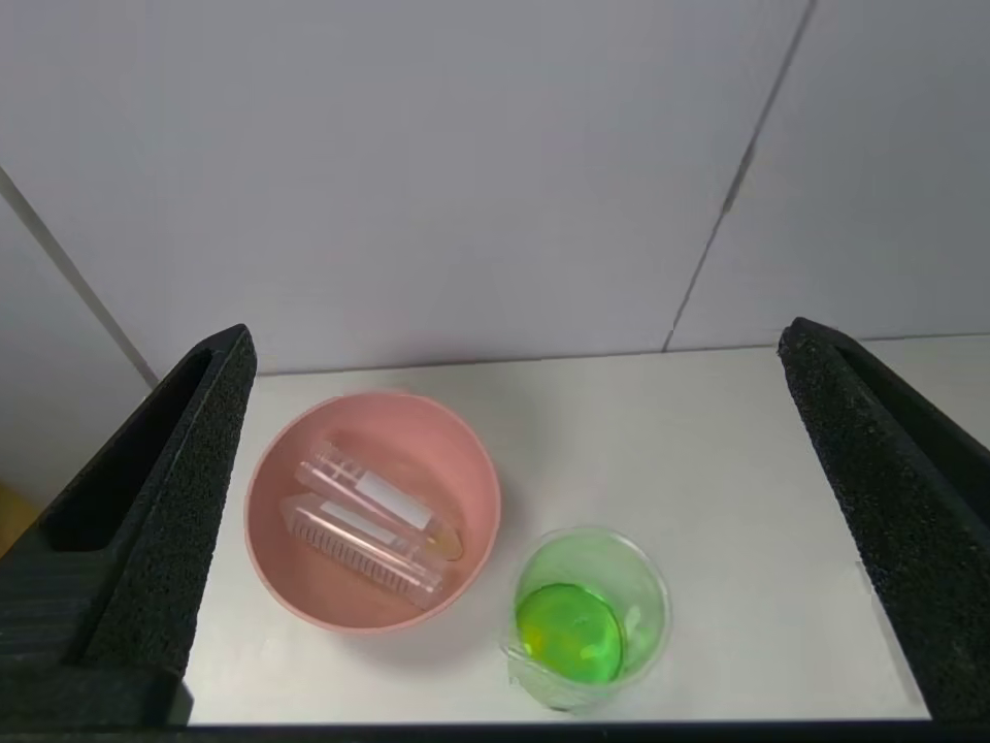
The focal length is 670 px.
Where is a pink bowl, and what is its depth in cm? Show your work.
Pixel: (395, 429)
Edges: (373, 392), (373, 633)
Span in pixels = 633 - 392 = 241 px
Actual span ≈ 14.7 cm
Distance from the camera = focal length × actual span / span in pixels = 670 × 14.7 / 241 = 40.9 cm
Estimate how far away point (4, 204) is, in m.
0.354
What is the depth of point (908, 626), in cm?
8.5
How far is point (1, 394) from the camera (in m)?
0.593
